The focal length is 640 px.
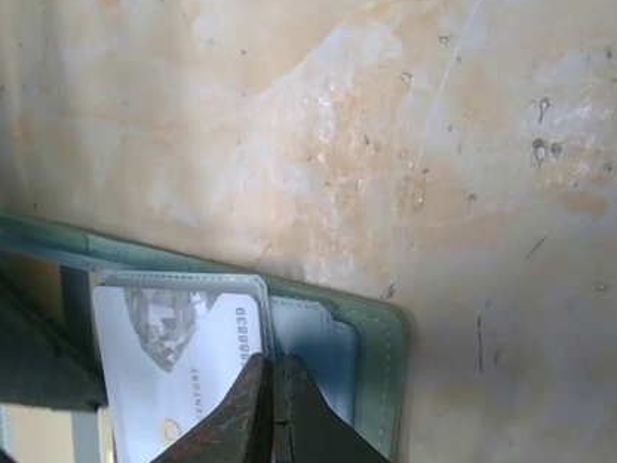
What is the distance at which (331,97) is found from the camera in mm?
138

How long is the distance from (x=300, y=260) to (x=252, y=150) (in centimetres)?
2.8

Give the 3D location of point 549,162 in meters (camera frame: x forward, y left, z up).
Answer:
(0.115, -0.043, 0.012)

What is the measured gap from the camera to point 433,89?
12.5 centimetres

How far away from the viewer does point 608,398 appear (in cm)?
11.6

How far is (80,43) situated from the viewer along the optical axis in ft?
0.581

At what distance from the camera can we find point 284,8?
140 mm

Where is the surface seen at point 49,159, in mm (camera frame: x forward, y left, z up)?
(195, 79, 22)

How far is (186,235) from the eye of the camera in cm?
16.9

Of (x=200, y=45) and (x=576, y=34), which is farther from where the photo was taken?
(x=200, y=45)

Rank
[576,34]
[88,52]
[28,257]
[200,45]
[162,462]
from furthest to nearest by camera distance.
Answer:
[28,257] > [88,52] > [200,45] > [576,34] > [162,462]

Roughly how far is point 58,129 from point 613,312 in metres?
0.155

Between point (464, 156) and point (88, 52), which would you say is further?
point (88, 52)

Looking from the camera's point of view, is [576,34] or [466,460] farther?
[466,460]

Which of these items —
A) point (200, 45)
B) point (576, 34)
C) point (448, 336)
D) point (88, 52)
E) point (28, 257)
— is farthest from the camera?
point (28, 257)

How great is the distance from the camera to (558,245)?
0.383 ft

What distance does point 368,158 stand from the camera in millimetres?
135

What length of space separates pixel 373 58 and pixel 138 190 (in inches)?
3.06

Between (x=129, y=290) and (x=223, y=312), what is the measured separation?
1.17 inches

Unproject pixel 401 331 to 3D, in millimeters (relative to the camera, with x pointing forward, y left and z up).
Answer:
(137, -20, -22)

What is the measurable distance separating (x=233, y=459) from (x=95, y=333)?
114mm

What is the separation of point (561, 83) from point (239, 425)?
78 mm

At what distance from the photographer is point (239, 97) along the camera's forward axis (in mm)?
151
